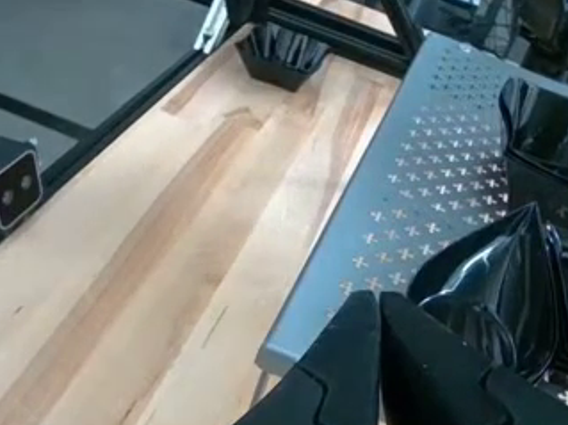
The camera's distance to the spot at pixel column 73, row 59 comes out to 223.1 cm.
The actual distance between the spot at pixel column 396, row 79 and the spot at pixel column 73, row 59 is close to 182.5 cm.
By my estimate, the spot at pixel column 178, row 146 is 51.7 cm from the camera.
From the lens, the spot at pixel column 191, row 262 is about 41.8 cm away.
Seen from the camera, the spot at pixel column 114, row 40 lies at a depth of 240.4 cm.
The Euclidean distance from the spot at pixel column 317, row 175 to the spot at pixel column 191, row 262 measures 16.0 cm.
